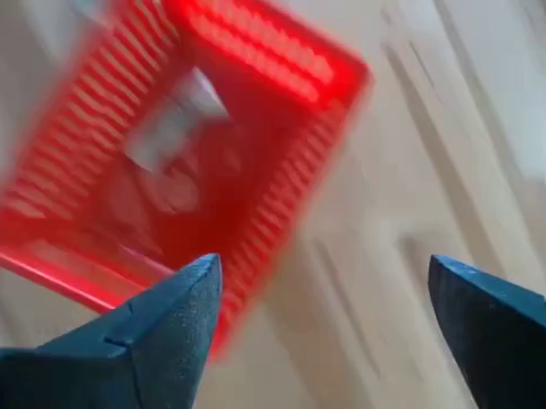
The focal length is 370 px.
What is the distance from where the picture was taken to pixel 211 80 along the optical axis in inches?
8.12

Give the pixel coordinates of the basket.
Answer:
(171, 170)

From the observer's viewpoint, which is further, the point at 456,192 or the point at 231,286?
the point at 456,192

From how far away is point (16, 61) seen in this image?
20.0cm

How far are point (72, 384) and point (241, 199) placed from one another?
167 millimetres

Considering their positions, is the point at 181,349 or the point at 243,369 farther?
the point at 243,369

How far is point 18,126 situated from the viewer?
20.1cm

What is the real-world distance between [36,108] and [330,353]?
21.5cm

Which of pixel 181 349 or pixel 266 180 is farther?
pixel 266 180

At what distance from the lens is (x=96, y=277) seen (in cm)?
16.6

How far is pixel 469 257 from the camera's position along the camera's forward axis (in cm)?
23.1

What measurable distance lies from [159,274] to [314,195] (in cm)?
9.7

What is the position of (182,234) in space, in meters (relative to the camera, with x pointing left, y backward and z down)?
(0.050, -0.209, 0.017)

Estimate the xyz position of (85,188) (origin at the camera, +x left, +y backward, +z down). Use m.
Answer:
(0.098, -0.200, -0.009)

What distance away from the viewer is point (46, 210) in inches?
7.22

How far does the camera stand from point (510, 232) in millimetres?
233

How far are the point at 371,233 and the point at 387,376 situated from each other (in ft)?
0.303

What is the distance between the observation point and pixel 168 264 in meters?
0.208
